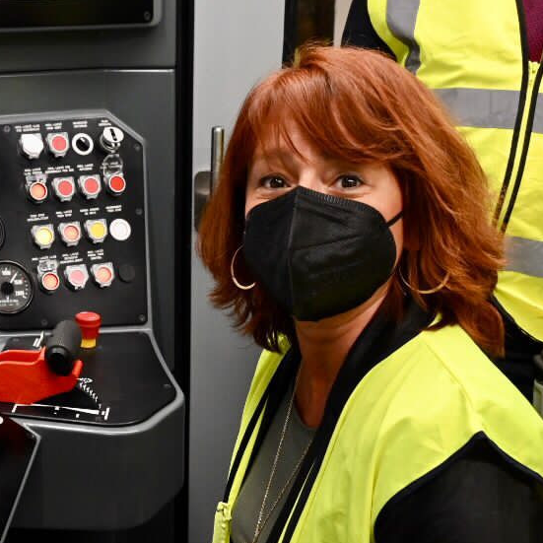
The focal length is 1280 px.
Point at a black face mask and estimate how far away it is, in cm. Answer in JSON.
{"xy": [317, 252], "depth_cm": 115.7}
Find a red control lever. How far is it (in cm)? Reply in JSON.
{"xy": [33, 370], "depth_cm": 163.3}
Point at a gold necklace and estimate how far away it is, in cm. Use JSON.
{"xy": [262, 518], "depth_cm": 131.9}
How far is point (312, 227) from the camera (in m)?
1.17
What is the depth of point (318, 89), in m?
1.16
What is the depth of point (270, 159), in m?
1.21
